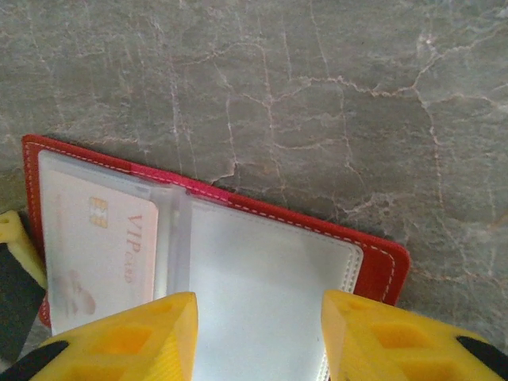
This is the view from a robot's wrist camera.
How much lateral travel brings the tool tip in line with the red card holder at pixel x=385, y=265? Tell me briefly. About 1.5 inches right, I think.
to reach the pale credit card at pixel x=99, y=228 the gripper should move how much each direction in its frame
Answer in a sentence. Shift 2.5 inches left, 0.1 inches up and 1.5 inches forward.
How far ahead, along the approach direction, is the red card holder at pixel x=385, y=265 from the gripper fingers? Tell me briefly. Looks like 0.2 inches.
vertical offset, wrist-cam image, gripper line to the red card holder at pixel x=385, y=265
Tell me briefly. 0.4 inches up in the wrist view.
